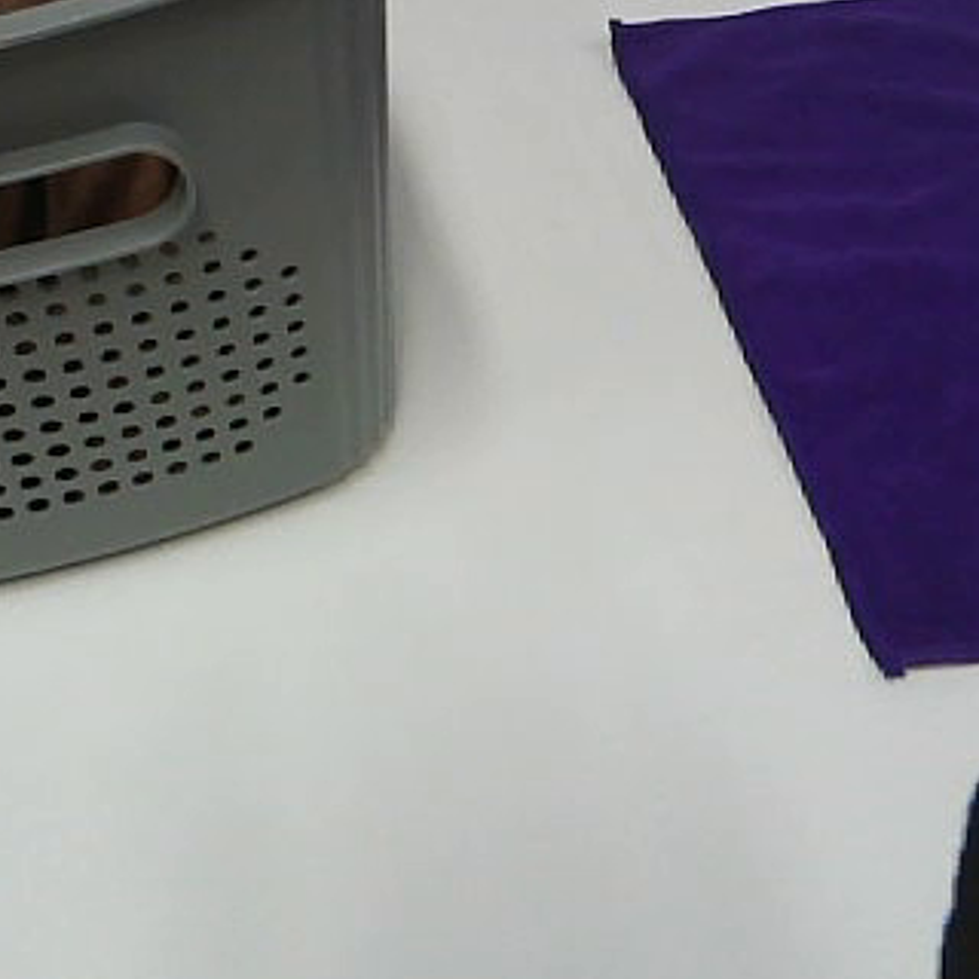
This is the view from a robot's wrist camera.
Question: In the photo, does the grey basket at (16, 408) appear to the left of the hand? Return a boolean.
Answer: True

Question: How much reach is still needed along the approach axis to get level with the grey basket at (16, 408) in mm? A rough figure will do.
Answer: 288 millimetres.

